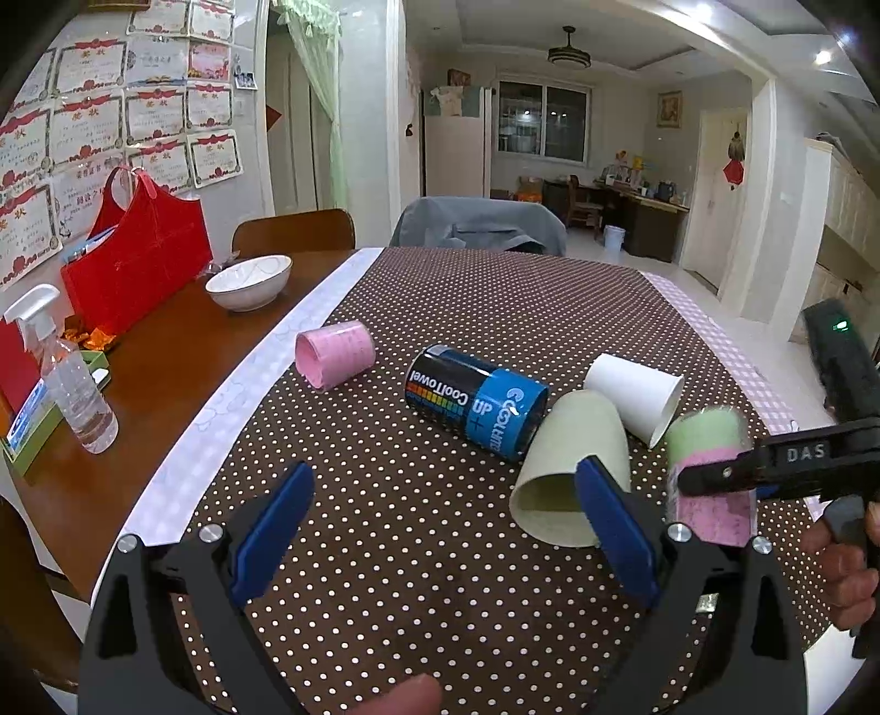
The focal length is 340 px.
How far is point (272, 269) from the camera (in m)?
0.526
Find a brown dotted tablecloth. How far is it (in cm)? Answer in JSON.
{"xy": [440, 308], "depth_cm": 44.1}
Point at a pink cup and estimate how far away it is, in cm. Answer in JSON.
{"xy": [333, 362], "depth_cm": 29.0}
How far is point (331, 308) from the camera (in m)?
0.444
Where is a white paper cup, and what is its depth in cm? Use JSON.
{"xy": [633, 405], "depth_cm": 25.1}
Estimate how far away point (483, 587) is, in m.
0.166
